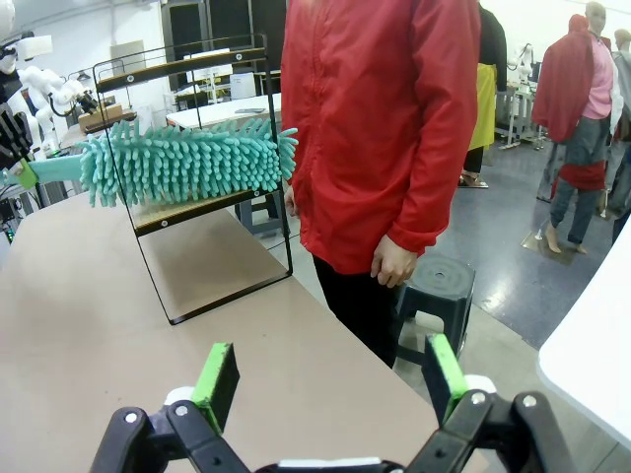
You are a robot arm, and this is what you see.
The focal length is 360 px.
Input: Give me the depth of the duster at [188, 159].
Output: 403 mm
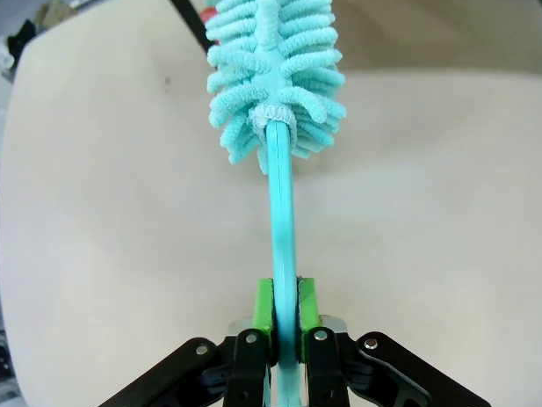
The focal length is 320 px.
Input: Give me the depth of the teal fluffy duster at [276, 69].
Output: 126 mm
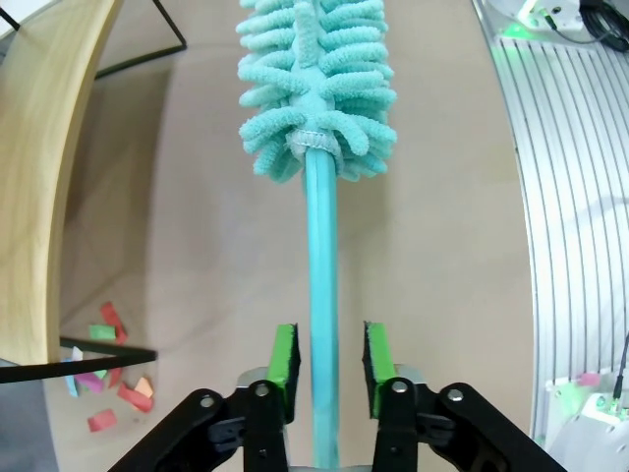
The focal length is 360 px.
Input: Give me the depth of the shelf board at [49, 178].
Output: 218 mm
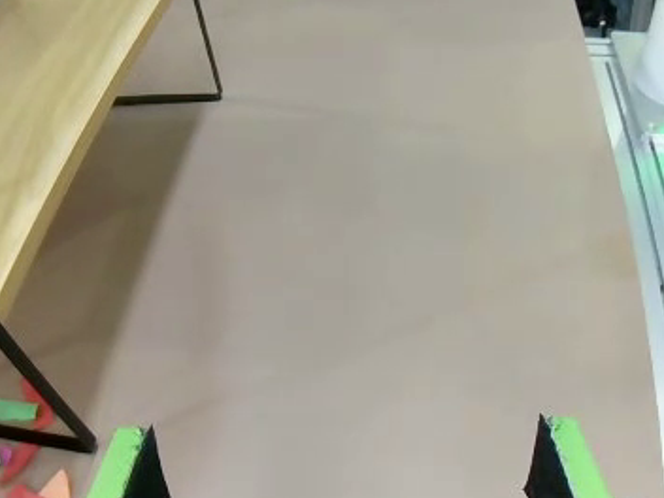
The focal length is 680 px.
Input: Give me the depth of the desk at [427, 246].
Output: 549 mm
